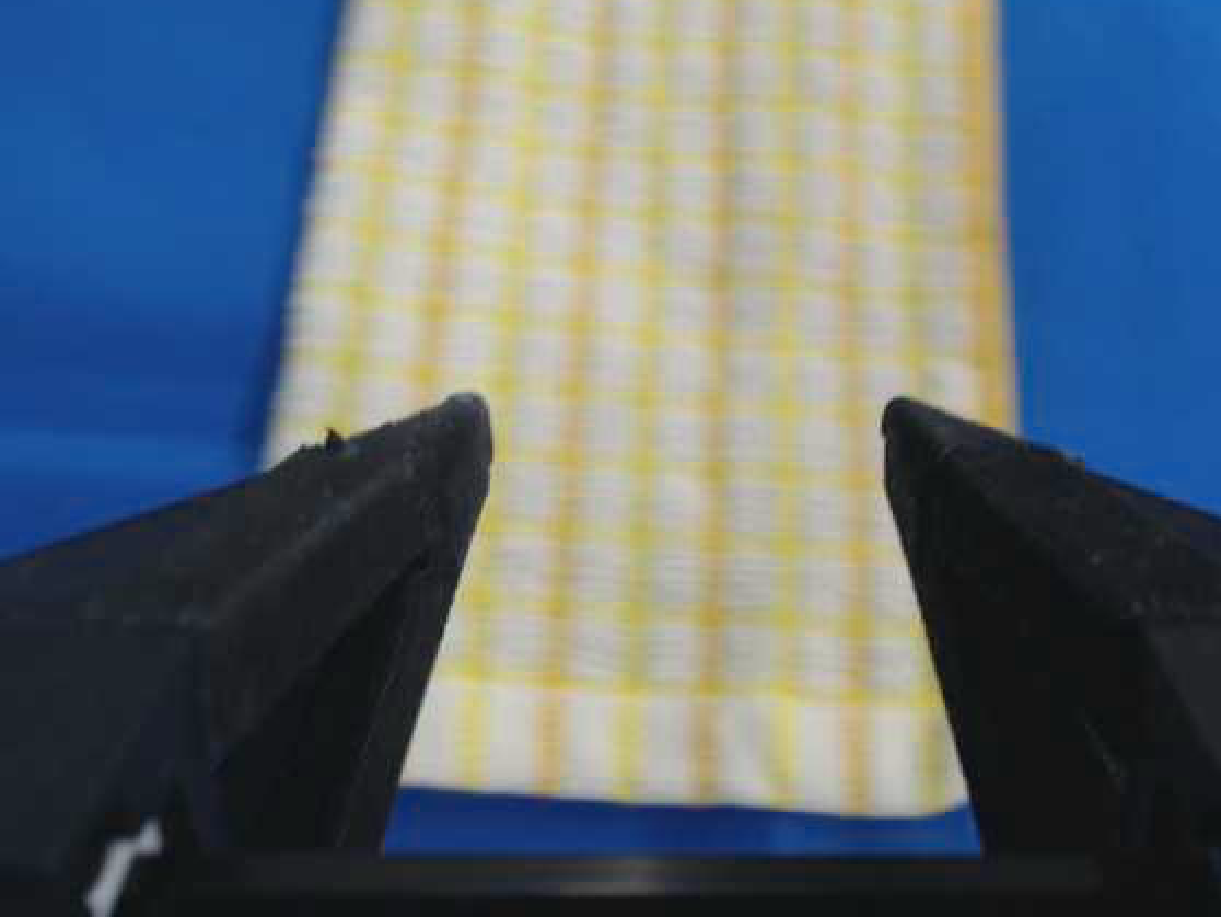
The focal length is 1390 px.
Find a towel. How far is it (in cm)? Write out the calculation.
Location: (659, 189)
Opposite edges: (287, 340), (1007, 340)
Apparent size = 1007 - 287 = 720 px
Actual size ≈ 13.8 cm
Distance = focal length · actual size / apparent size = 1390 · 13.8 / 720 = 26.6 cm
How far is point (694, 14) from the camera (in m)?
0.294
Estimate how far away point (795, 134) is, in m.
0.286
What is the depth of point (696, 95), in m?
0.287
